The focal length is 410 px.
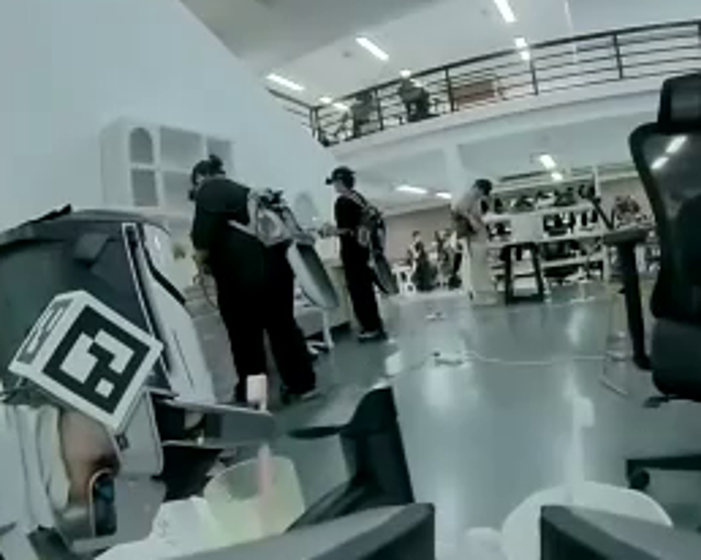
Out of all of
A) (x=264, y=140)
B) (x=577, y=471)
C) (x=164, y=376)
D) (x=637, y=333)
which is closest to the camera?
(x=637, y=333)

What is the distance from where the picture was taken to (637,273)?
0.723m

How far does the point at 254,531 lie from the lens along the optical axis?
324 mm

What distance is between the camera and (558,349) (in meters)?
2.295

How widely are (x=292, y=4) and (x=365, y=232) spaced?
4.858 m

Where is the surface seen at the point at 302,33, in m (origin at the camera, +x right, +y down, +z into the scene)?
(-0.966, -4.032, 6.589)

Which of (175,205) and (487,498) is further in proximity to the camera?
(175,205)

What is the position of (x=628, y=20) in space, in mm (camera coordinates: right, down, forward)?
(3614, -3833, 4410)

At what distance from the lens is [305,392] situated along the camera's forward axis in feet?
8.012

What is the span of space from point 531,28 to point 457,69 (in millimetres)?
1466

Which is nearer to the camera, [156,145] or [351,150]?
[156,145]

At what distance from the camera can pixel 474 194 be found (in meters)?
4.526

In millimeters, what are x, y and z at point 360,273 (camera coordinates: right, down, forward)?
(77, -58, 3665)

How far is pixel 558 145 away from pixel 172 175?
4.990 metres

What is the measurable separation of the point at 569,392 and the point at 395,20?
6542 millimetres

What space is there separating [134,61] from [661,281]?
3390 millimetres

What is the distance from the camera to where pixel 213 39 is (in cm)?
348.2

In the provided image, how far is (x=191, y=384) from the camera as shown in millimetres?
1638

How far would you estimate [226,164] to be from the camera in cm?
344.6

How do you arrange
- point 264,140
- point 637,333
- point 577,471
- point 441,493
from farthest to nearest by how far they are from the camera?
point 264,140, point 441,493, point 577,471, point 637,333

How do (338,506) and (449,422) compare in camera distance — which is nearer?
(338,506)

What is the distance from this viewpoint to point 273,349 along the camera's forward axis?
7.899 feet

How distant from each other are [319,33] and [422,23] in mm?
1702
